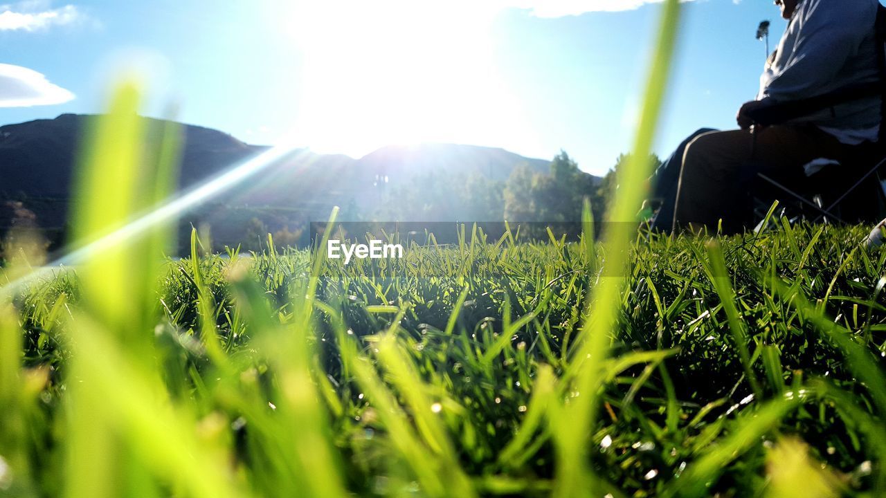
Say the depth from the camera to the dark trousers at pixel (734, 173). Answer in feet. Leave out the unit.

6.9

